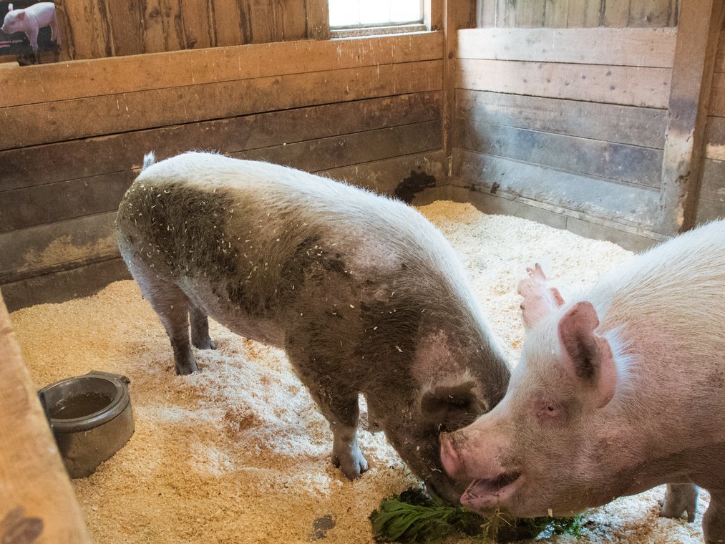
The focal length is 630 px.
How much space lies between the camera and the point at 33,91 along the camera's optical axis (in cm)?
400

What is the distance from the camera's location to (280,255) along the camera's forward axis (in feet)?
8.52

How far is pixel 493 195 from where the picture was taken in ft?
19.5

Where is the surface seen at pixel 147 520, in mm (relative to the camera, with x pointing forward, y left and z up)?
(2500, 883, -1013)

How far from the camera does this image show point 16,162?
4.07 metres

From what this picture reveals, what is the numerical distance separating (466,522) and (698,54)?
11.2 feet

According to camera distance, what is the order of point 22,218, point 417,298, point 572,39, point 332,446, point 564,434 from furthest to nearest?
point 572,39, point 22,218, point 332,446, point 417,298, point 564,434

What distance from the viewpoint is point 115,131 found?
437 cm

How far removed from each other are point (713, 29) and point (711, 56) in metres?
0.16

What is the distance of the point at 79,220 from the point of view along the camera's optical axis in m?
4.41

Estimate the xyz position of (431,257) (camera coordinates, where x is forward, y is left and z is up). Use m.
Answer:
(2.50, -0.26, 0.06)

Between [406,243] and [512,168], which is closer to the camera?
[406,243]

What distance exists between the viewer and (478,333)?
7.76ft

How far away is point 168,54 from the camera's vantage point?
14.5 ft

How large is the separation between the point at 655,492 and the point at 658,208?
2.56 m

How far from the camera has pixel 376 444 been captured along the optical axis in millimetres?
3023

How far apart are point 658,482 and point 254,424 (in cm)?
184

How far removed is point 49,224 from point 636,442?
3.94m

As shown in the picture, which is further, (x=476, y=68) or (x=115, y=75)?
(x=476, y=68)

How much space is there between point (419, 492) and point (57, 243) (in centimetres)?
319

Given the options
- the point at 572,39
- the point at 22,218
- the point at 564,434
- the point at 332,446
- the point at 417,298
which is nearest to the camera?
the point at 564,434

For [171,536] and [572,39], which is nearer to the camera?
[171,536]

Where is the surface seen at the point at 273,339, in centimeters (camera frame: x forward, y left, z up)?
(287, 42, -31)
